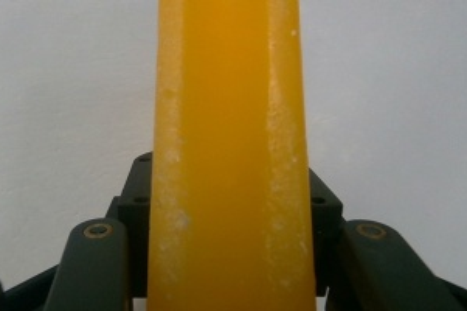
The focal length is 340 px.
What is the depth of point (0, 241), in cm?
12.1
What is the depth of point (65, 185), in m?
0.126
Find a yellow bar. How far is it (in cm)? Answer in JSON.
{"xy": [231, 277], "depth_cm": 6.9}
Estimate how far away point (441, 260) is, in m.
0.131
